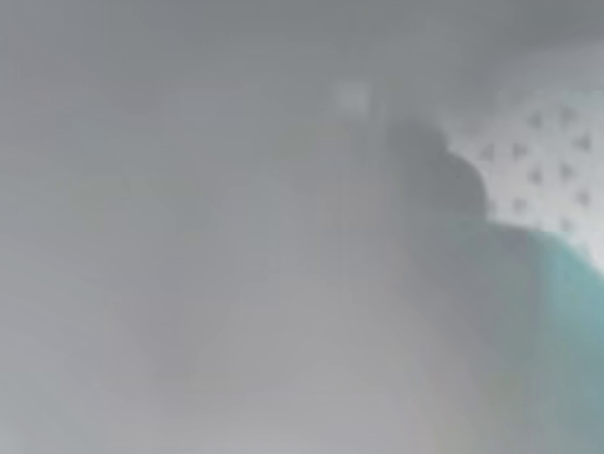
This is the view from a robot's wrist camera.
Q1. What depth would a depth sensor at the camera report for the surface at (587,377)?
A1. The camera is 0.091 m from the surface at (587,377).

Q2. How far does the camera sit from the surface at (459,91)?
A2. The camera is 0.198 m from the surface at (459,91).

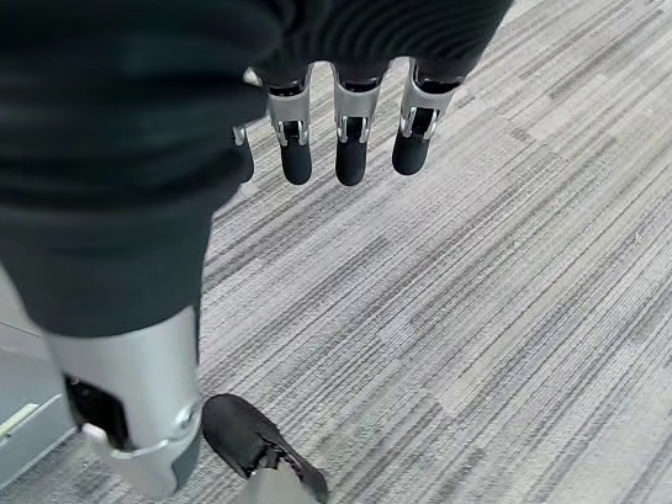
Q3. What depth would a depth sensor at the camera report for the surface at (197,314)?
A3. The camera is 0.080 m from the surface at (197,314).

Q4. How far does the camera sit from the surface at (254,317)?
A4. The camera is 0.530 m from the surface at (254,317).

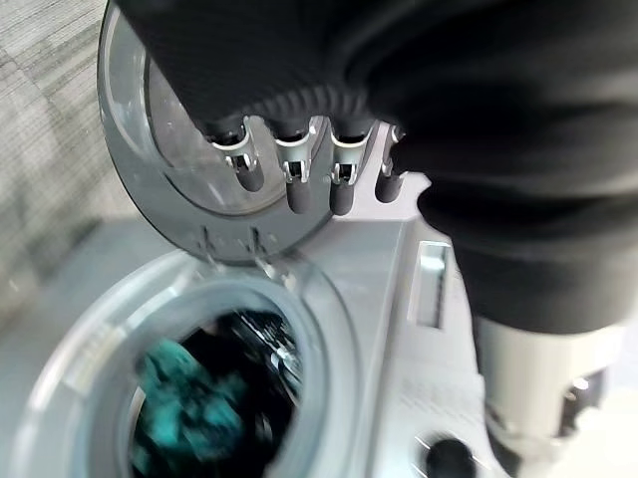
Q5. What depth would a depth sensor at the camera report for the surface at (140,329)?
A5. The camera is 0.443 m from the surface at (140,329).

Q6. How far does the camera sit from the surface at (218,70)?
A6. The camera is 0.072 m from the surface at (218,70).

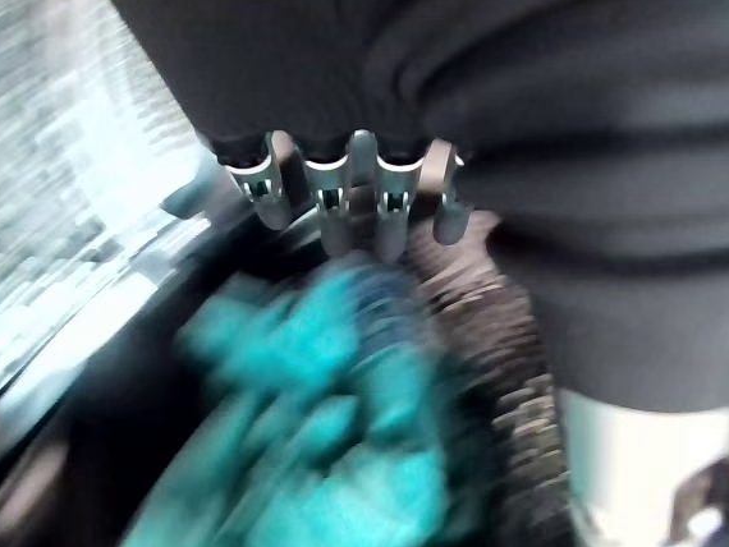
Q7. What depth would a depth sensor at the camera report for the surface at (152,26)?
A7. The camera is 0.070 m from the surface at (152,26).

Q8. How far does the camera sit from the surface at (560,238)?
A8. The camera is 0.063 m from the surface at (560,238).

